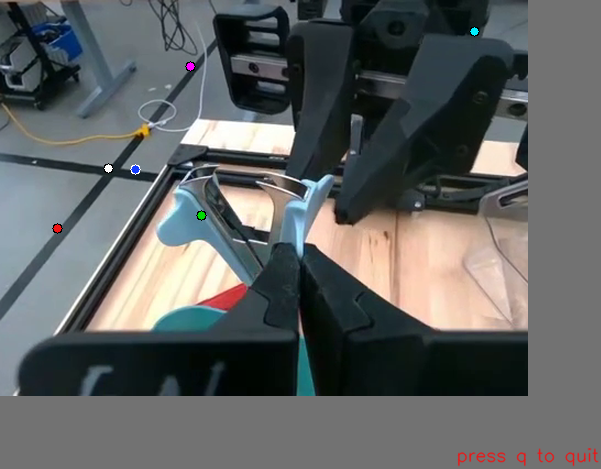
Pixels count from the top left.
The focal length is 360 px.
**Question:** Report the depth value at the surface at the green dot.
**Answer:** 0.13 meters.

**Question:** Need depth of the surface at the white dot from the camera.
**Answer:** 2.10 meters.

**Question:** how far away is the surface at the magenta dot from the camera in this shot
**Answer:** 2.88 meters.

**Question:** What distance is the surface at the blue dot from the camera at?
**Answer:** 2.07 meters.

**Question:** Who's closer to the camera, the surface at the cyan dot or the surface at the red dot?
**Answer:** The surface at the cyan dot.

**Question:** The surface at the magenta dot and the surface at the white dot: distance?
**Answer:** 1.23 meters.

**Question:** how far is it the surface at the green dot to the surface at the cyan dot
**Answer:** 0.14 meters.

